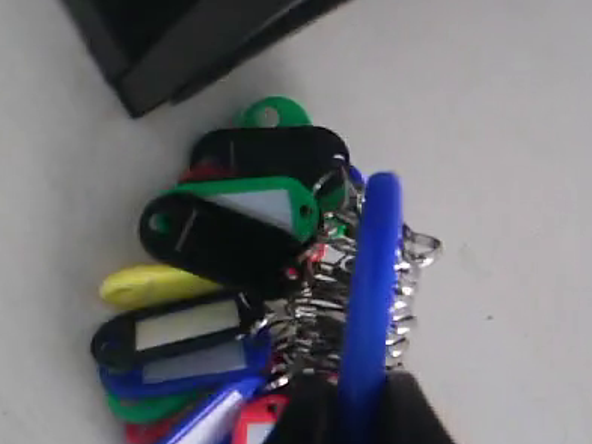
Q1. Is point x=517, y=316 nearer to the camera than point x=207, y=264, or the other way round?
A1. point x=207, y=264

Q2. How far off is point x=88, y=142 from the spread tags at x=204, y=322 in millimetres? Digits only.
A2. 60

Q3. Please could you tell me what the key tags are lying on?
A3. A pale, whitish surface

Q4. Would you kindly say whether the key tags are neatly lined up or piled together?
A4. Piled together, overlapping

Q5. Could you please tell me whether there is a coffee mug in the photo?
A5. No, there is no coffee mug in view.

